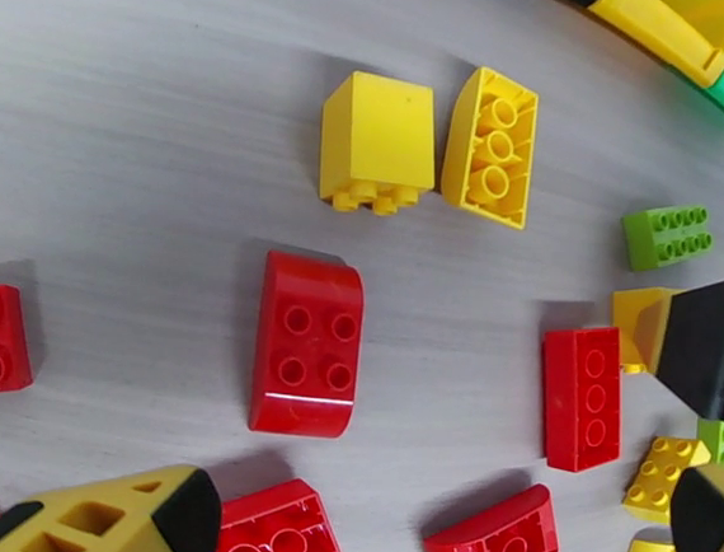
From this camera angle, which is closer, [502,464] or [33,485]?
[33,485]

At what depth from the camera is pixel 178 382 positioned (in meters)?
0.170

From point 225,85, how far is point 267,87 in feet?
0.055

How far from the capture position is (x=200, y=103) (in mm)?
182

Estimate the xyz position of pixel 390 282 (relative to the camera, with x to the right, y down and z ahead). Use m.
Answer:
(0.011, 0.003, 0.208)

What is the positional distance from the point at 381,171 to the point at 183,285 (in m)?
0.077

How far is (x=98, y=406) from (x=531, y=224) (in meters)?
0.201

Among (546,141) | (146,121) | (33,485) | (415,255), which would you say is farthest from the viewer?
(546,141)

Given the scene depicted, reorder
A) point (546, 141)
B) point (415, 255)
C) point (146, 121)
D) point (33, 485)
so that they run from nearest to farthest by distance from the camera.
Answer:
point (33, 485) → point (146, 121) → point (415, 255) → point (546, 141)

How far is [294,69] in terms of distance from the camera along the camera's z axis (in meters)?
0.200

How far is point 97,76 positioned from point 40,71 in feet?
0.080

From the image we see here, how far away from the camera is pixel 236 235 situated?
0.184 metres

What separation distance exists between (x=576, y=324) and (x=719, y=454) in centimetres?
15.2

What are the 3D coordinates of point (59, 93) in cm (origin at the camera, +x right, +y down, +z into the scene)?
(-11.1, -6.3, 15.9)

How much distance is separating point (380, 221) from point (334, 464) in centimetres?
9.4

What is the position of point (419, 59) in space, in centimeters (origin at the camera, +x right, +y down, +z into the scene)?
(2.4, -9.7, 22.6)

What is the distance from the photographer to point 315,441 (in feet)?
0.616

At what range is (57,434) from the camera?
149mm

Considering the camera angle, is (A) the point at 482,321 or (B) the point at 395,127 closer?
(B) the point at 395,127

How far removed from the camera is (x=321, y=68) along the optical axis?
0.205m

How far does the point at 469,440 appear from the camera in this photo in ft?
0.707

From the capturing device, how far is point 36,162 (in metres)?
0.154
